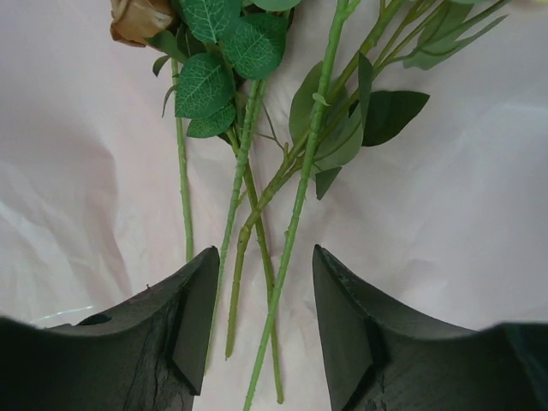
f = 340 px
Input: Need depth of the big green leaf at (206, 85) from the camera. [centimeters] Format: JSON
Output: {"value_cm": 18.9}
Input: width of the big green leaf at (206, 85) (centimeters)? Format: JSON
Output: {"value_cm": 3.1}
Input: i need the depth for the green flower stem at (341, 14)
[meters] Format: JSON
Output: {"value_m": 0.145}
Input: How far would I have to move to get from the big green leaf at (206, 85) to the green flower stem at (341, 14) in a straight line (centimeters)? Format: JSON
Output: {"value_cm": 8.2}
